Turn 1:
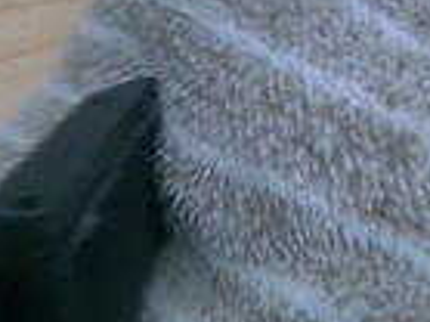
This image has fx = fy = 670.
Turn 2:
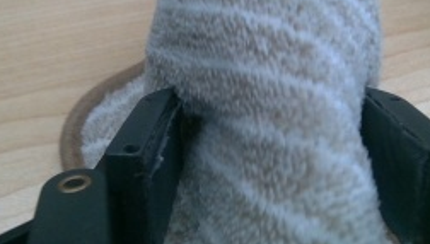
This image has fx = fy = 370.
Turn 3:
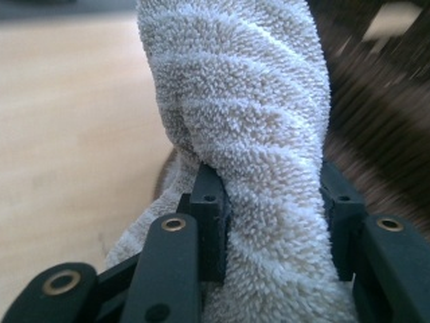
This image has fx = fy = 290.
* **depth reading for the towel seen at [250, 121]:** 3.3 in
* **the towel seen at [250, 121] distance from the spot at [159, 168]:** 5.4 in
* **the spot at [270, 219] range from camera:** 3.0 in
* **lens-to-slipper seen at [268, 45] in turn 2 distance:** 3.4 in
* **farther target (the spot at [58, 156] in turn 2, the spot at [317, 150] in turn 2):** the spot at [58, 156] in turn 2
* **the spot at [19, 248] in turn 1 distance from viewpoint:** 2.7 in
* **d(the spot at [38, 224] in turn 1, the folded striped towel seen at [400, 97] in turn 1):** 1.9 in
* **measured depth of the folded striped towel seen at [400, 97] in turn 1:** 3.4 in
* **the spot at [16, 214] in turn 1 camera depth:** 2.8 in
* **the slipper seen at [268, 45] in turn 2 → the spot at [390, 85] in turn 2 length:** 4.0 in
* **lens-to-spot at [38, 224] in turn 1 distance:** 2.7 in
